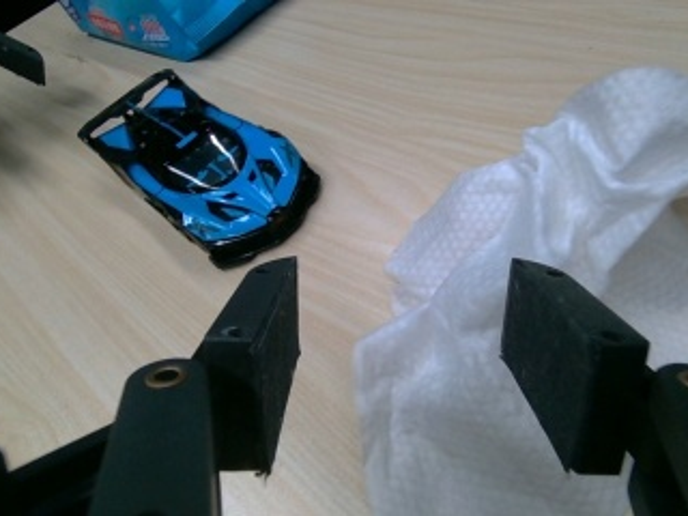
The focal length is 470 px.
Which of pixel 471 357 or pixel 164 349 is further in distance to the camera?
pixel 164 349

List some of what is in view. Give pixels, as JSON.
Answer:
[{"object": "white wipe", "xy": [590, 267]}]

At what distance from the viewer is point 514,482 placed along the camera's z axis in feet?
0.431

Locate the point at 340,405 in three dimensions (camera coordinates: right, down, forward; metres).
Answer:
(-0.001, 0.052, 0.164)

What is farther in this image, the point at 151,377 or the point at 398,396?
the point at 398,396

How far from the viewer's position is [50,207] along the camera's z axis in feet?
0.964

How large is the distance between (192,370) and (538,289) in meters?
0.062

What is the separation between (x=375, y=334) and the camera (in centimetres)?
17.0

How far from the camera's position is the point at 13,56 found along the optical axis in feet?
1.078

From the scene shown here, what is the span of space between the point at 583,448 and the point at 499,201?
0.114 metres

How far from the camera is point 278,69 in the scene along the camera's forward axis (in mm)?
318

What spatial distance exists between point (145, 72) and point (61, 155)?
0.097m

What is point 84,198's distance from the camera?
28.8 cm

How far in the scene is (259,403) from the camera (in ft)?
0.235

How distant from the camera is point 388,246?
20.1 centimetres

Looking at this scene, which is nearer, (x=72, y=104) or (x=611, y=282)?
(x=611, y=282)

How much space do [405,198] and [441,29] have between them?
0.477ft

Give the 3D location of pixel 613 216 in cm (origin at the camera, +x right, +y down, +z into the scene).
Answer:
(8.9, -1.4, 15.0)
